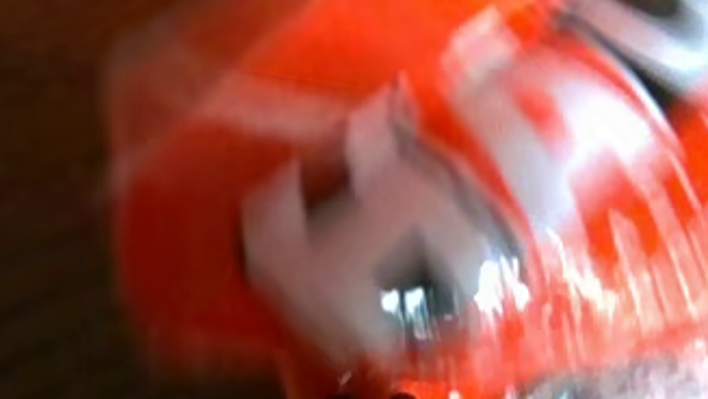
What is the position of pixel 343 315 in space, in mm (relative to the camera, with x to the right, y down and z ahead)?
(-1, 15, 91)

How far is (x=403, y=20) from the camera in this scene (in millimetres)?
93

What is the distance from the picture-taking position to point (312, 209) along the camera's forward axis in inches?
3.50

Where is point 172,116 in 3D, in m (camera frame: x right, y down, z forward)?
(-0.020, -0.009, 0.078)

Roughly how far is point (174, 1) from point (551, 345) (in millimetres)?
72

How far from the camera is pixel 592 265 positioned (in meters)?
0.11

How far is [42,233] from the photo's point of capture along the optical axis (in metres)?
0.07

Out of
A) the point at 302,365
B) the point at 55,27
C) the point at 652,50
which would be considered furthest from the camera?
the point at 652,50

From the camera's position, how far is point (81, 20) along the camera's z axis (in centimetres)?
7.1

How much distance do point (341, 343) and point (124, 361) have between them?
26 mm

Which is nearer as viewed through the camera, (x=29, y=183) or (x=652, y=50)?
(x=29, y=183)

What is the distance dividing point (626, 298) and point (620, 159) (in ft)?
0.07

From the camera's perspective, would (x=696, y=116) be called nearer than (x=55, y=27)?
No

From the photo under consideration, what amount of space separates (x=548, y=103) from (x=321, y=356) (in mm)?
50

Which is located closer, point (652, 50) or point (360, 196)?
point (360, 196)

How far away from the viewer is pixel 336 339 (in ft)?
0.30

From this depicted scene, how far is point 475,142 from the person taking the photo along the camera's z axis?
0.10 meters

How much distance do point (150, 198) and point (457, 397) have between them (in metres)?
0.05

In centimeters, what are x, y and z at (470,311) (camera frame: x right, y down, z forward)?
(1.6, 1.6, 9.9)

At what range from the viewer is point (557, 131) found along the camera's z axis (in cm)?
10.5

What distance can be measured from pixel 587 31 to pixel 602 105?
0.038 ft

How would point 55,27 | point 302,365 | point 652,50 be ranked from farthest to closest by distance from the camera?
point 652,50, point 302,365, point 55,27

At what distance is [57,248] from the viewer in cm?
7.4
